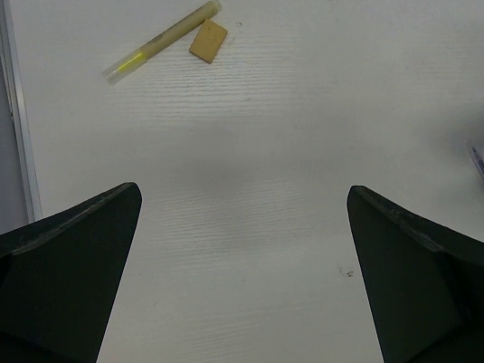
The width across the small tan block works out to 2.1 centimetres.
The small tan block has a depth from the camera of 31.0 centimetres.
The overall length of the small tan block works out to 3.3 centimetres.
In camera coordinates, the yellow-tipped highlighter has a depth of 31.1 centimetres.
